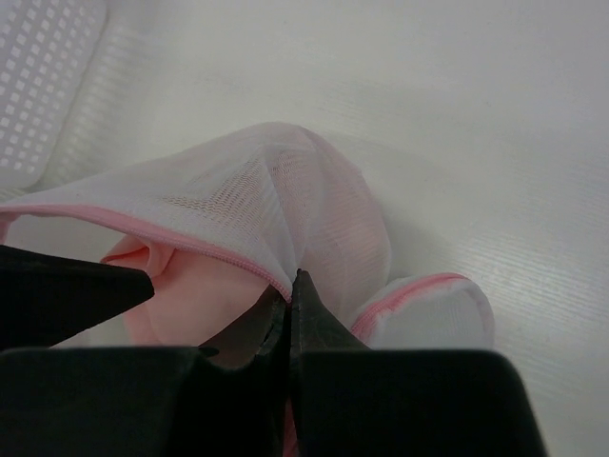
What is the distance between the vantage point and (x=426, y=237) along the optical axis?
0.835ft

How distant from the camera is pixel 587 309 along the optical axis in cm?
22.4

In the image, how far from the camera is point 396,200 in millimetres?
263

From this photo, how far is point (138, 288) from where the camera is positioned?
149 mm

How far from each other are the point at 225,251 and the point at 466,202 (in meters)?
0.191

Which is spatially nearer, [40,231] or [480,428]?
[480,428]

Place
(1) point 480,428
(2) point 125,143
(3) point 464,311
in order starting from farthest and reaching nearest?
(2) point 125,143 > (3) point 464,311 > (1) point 480,428

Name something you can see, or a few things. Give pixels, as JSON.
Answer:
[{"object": "mesh", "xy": [284, 190]}]

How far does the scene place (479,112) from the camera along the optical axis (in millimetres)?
257

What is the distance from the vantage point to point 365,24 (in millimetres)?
289

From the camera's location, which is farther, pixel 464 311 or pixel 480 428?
pixel 464 311

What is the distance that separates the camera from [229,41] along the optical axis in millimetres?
319

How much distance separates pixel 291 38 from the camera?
30.4 cm

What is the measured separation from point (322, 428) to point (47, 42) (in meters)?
0.376

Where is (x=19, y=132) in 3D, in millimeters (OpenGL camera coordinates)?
(-232, 80, -301)

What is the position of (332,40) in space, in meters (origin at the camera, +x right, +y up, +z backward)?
(0.021, 0.150, -0.294)

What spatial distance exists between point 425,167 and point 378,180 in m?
0.034

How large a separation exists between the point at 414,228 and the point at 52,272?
208 mm
